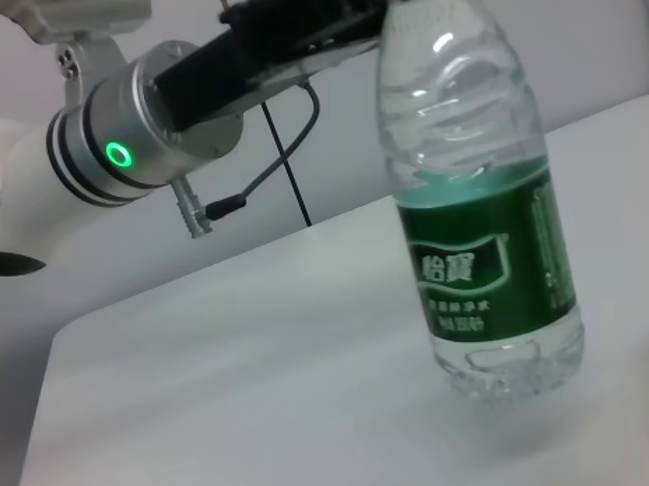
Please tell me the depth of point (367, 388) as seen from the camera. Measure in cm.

49.7 centimeters.

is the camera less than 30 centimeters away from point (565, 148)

No.

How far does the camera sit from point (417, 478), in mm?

410 millimeters.

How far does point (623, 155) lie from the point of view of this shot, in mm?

684 millimeters.

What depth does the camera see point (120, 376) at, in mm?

622 millimeters.

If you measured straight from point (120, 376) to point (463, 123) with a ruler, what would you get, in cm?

40.9 centimeters.

